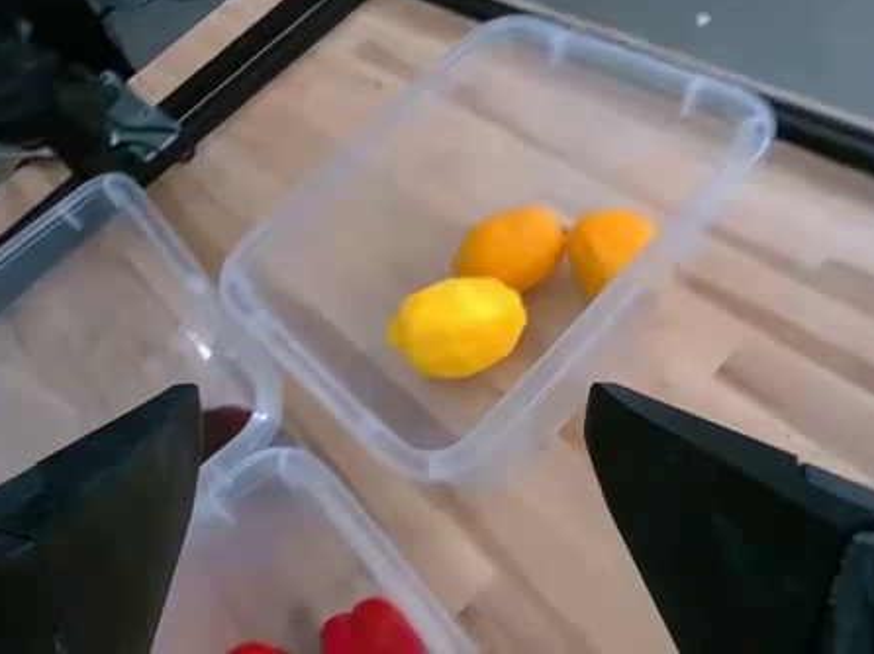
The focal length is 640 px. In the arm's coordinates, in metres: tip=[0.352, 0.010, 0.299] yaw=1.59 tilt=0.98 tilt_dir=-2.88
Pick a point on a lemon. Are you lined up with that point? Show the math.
Lemon: at (459, 326)
Spot straight below the gripper: (556, 622)
Gap right in the picture ≈ -0.026 m
Gap up in the picture ≈ 0.161 m
Picture right, in the arm's axes = (cos(yaw), sin(yaw)) = (cos(1.59), sin(1.59)) = (-0.019, 1.000)
Picture up, in the arm's axes = (-sin(yaw), cos(yaw)) = (-1.000, -0.019)
Move = gap right * picture right + gap up * picture up = -0.026 * (-0.019, 1.000) + 0.161 * (-1.000, -0.019) = (-0.161, -0.029) m
Target = tip + move = (0.352, 0.010) + (-0.161, -0.029) = (0.191, -0.019) m
Length of the move = sqrt((-0.161)^2 + (-0.029)^2) = 0.164 m
Lined up (within 0.02 m)? 0.164 >= 0.02, so no
